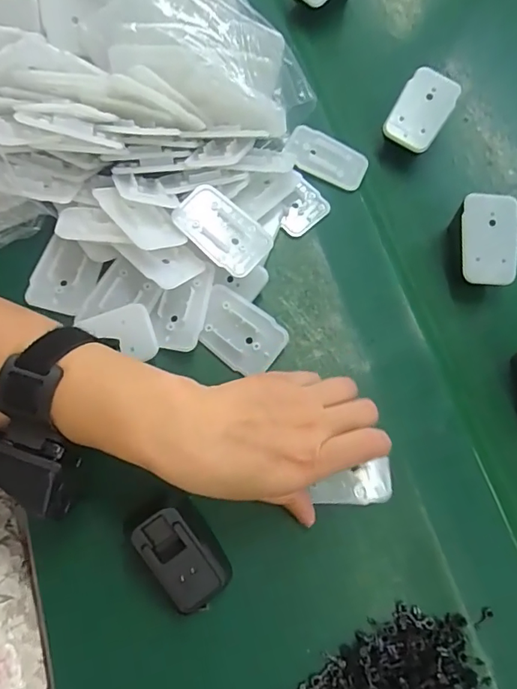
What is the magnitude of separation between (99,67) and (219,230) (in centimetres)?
14.5

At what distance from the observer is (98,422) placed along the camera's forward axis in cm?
24.4

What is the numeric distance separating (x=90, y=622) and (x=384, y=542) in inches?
7.60

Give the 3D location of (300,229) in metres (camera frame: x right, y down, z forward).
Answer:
(0.033, -0.092, 0.375)

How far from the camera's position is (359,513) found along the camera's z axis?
0.31 meters

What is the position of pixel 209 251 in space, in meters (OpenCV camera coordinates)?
(-0.036, -0.067, 0.339)

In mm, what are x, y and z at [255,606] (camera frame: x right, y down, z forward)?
(-2, 165, 297)

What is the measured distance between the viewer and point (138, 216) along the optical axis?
0.33m

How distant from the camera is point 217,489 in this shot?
256 millimetres

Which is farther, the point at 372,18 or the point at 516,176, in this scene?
the point at 372,18

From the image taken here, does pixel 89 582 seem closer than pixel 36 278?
Yes

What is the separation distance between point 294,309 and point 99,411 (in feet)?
0.55

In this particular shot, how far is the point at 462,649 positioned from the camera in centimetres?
28.7

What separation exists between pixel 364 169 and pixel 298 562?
30.4cm

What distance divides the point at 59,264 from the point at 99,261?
2.9 cm

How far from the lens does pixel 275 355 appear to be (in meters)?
0.34

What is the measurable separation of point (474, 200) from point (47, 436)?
33.4cm

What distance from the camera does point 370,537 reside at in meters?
0.31

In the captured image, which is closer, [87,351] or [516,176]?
[87,351]

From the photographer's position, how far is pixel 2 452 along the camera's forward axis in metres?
0.26

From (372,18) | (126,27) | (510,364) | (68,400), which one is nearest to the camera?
(68,400)

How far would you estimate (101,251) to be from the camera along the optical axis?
345mm

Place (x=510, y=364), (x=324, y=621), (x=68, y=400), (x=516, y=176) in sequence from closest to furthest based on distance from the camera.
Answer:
1. (x=68, y=400)
2. (x=324, y=621)
3. (x=510, y=364)
4. (x=516, y=176)
